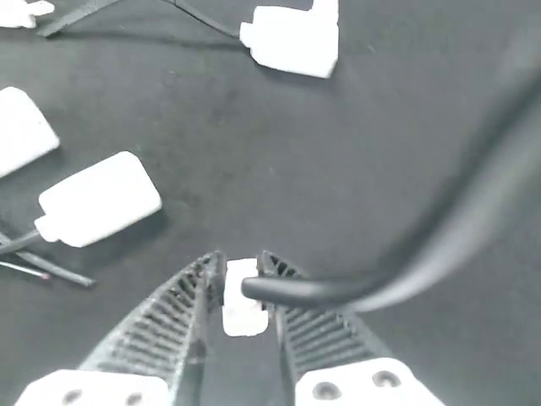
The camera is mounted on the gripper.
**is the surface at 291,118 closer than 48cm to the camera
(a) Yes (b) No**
a

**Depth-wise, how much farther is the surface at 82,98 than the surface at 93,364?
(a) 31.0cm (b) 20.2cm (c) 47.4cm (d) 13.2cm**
d

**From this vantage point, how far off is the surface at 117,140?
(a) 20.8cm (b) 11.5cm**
a

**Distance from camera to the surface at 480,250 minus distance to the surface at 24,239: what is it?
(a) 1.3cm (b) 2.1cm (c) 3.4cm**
c

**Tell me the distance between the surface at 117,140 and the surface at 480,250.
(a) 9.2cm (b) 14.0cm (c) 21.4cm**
c

